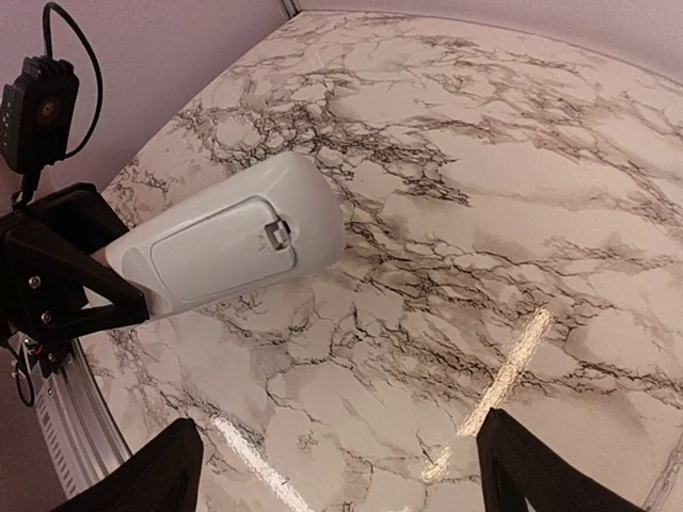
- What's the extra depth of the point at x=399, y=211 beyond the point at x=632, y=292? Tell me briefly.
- Roughly 11.0 centimetres.
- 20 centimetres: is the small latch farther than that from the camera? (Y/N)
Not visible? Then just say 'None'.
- N
